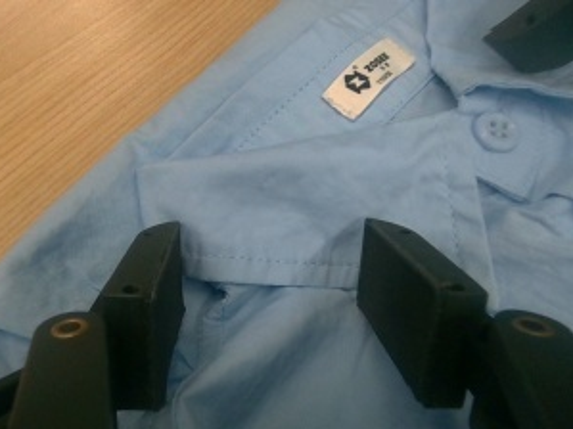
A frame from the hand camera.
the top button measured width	11 millimeters
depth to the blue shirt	101 millimeters
